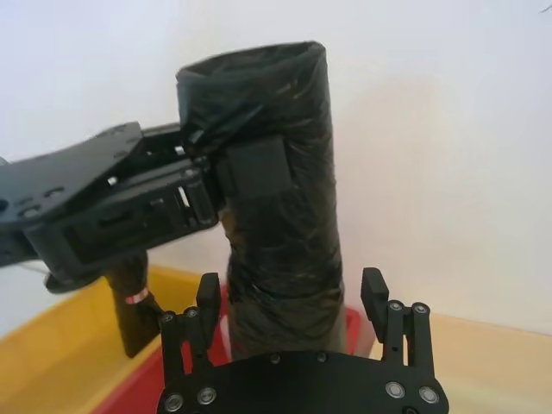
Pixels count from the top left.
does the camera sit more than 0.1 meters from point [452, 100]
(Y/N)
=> Y
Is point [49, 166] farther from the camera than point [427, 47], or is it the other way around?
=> Point [427, 47]
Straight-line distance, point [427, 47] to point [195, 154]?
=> 0.216 meters
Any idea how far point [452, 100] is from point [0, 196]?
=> 0.287 meters
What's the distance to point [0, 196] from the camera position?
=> 0.123 meters
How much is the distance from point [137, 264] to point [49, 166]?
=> 0.246 meters
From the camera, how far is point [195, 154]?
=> 0.131 meters
